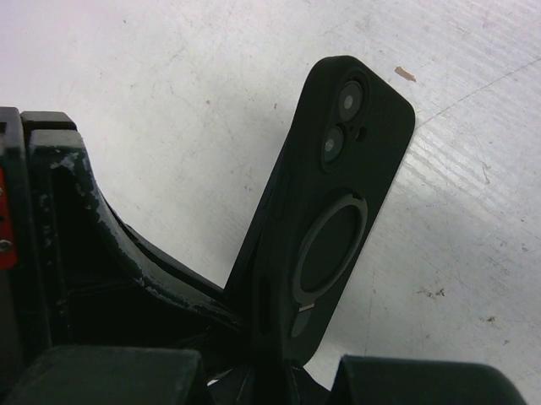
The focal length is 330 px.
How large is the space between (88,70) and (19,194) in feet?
0.627

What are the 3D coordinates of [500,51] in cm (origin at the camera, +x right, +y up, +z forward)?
(9.3, 6.0, 13.1)

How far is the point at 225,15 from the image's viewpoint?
175 millimetres

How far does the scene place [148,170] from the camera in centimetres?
22.3

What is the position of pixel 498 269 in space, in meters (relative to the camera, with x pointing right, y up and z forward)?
(0.105, -0.031, 0.150)

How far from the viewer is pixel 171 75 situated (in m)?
0.198

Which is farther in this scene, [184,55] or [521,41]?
[184,55]

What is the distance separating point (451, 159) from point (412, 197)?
2.4 cm

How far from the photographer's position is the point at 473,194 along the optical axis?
147mm

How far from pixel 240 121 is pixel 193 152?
0.039 metres

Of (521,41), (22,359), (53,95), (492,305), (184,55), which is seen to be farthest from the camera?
(53,95)

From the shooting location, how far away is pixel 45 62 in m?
0.239

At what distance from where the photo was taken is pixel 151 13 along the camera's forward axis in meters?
0.193

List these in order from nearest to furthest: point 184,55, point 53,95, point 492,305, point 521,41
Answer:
point 521,41
point 492,305
point 184,55
point 53,95

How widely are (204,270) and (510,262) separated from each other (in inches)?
6.72

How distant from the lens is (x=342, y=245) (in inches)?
6.33

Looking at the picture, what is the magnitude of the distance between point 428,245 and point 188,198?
0.143 m

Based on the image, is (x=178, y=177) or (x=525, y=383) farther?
(x=178, y=177)

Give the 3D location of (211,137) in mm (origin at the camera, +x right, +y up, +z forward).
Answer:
(-34, 37, 196)

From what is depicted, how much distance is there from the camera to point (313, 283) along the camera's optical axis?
154 millimetres

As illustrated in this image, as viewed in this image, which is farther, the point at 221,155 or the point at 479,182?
the point at 221,155

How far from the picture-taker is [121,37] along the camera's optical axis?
0.206 metres

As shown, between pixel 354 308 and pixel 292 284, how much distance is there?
65 mm
